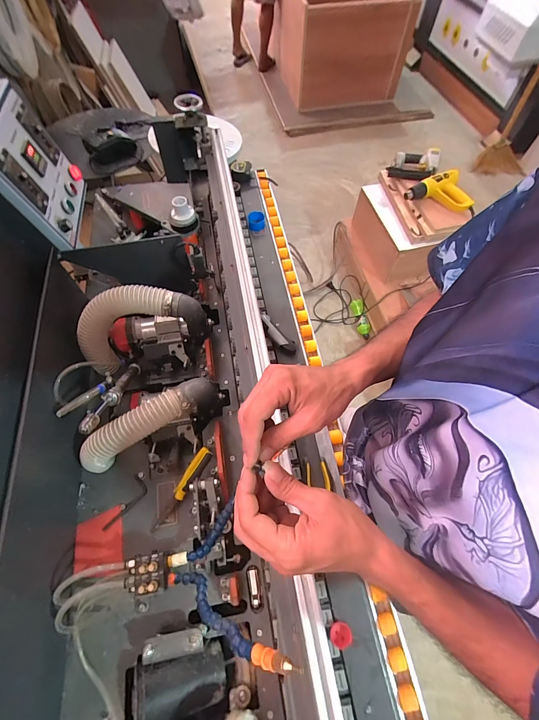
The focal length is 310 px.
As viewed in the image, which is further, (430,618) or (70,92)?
(70,92)

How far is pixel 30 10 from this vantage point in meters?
1.06

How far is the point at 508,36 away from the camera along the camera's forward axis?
1.68 m

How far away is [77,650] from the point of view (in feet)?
1.59

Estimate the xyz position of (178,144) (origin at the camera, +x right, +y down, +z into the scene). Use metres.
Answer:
(-0.255, -0.602, 0.869)

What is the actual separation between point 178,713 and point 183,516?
252 millimetres

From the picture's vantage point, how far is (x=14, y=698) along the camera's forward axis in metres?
0.43

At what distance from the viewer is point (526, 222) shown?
9.28 inches

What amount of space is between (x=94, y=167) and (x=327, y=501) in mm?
1231

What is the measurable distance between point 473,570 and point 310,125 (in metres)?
2.77

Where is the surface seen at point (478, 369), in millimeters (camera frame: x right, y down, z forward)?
(152, 7, 226)

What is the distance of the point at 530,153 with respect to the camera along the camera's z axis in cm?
192.7

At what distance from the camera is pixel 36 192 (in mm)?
582

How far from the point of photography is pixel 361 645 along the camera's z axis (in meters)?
0.50

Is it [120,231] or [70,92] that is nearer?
[120,231]

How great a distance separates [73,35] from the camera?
1.42m

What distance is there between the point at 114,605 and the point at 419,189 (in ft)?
5.38

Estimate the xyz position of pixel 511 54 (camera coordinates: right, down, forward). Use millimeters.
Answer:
(1322, -1670, 1701)

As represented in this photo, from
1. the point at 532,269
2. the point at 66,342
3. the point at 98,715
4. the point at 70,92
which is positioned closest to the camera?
the point at 532,269

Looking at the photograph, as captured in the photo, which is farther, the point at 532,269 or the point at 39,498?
the point at 39,498

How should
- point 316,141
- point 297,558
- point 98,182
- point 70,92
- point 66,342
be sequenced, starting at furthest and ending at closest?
1. point 316,141
2. point 70,92
3. point 98,182
4. point 66,342
5. point 297,558

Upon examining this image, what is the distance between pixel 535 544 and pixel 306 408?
0.586 ft

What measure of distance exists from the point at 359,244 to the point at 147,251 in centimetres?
125.8
